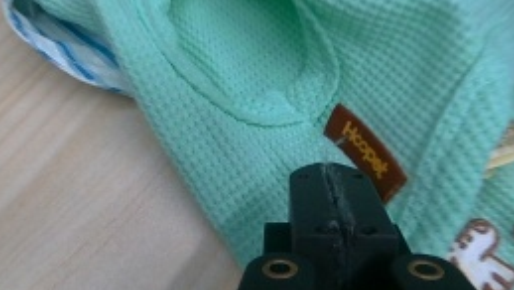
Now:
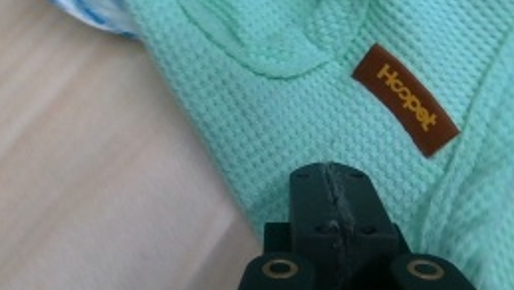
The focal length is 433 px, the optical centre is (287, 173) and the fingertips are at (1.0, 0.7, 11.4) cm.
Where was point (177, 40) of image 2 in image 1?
[167, 91]
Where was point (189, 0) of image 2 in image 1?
[178, 57]
